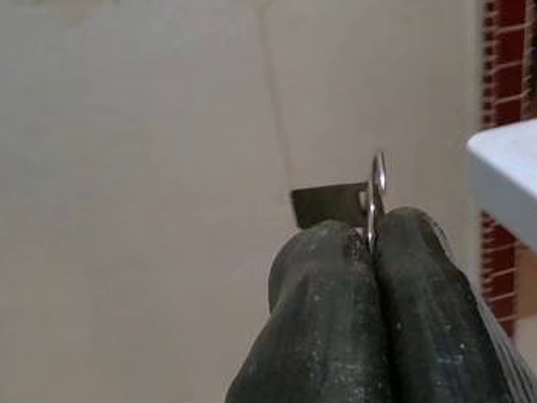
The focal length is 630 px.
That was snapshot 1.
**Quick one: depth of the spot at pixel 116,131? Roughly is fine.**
Around 837mm.

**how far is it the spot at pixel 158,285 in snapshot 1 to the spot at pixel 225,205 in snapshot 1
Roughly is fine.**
Straight line: 154mm.

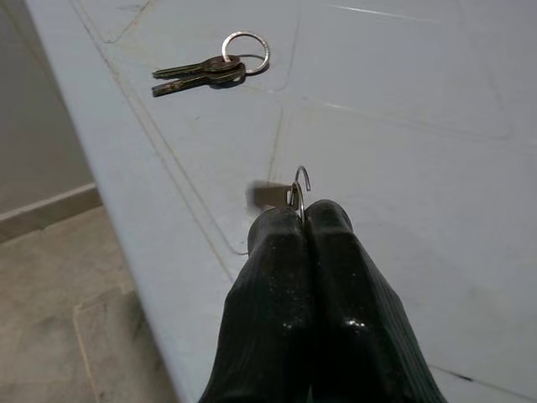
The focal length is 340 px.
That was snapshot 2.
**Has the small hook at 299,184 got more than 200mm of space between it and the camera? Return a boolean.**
false

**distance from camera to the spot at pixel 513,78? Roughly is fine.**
That's 182mm.

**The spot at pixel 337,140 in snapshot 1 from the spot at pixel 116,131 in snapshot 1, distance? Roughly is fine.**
Straight line: 297mm.

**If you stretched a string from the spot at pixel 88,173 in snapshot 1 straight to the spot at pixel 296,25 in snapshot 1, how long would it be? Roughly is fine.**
About 335mm apart.

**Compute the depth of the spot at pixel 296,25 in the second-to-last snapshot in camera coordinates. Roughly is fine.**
Estimated at 822mm.

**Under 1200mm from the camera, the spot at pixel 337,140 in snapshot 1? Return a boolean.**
true

